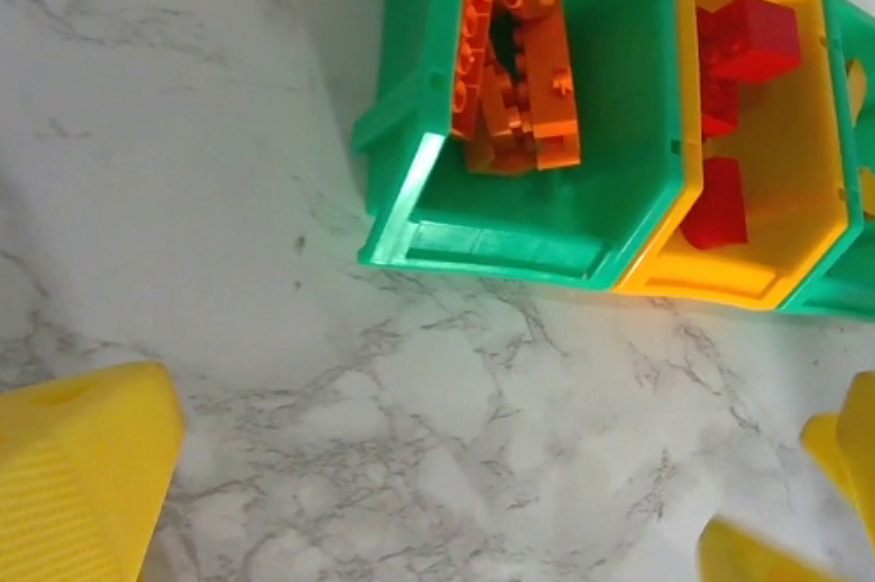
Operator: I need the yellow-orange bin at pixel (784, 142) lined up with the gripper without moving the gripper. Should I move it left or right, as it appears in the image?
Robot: left
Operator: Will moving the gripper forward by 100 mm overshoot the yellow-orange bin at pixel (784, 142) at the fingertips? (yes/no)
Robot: no
